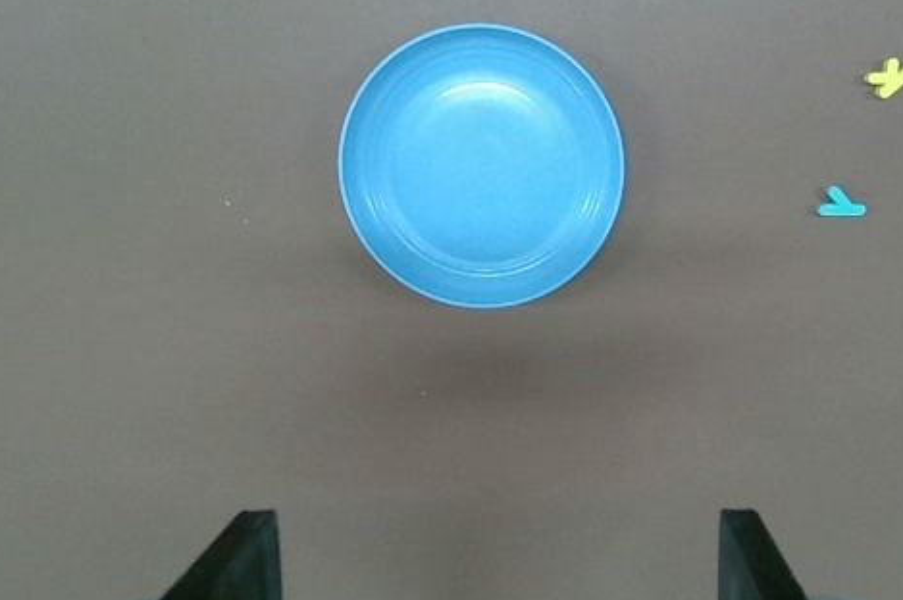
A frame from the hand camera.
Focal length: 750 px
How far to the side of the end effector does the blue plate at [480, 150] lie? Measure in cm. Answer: Roughly 3.9cm to the left for the blue plate at [480, 150].
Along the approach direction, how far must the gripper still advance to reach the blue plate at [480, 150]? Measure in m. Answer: 0.376m from the fingertips.
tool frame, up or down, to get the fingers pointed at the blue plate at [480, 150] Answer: For pointing at the blue plate at [480, 150], the required vertical shift in the gripper's own frame is up.
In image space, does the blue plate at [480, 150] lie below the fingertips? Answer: No.
